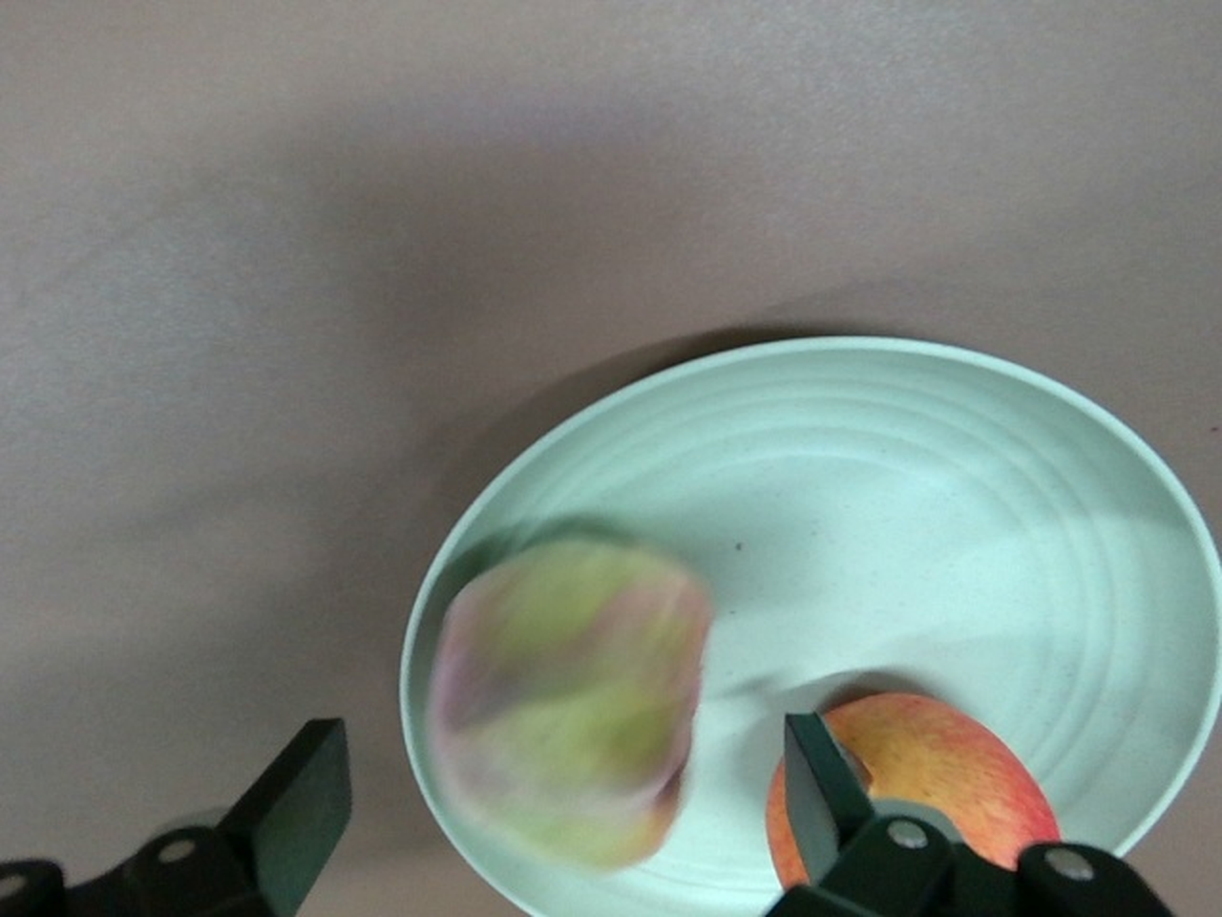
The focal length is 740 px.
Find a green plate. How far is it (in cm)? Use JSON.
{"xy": [905, 514], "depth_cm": 19.9}
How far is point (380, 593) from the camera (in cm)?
21.7
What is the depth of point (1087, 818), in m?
0.222
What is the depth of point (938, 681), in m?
0.220
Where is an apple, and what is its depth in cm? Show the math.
Pixel: (569, 650)
Endpoints: (537, 853), (588, 540)
Apparent size = √((588 − 537)² + (853 − 540)²) = 317 px
Actual size ≈ 7.2 cm
Distance from the camera = focal length × actual size ÷ apparent size = 740 × 7.2 ÷ 317 = 16.8 cm
